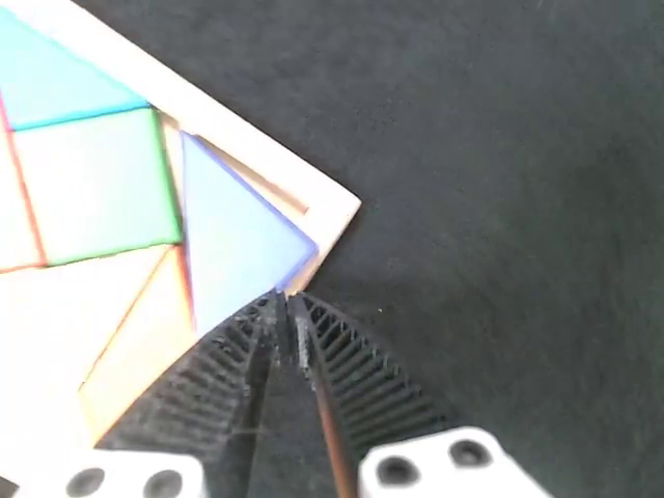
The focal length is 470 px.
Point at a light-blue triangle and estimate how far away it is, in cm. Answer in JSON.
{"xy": [49, 87], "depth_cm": 12.7}
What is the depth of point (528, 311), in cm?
15.3
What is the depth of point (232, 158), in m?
0.136
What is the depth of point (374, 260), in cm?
14.5
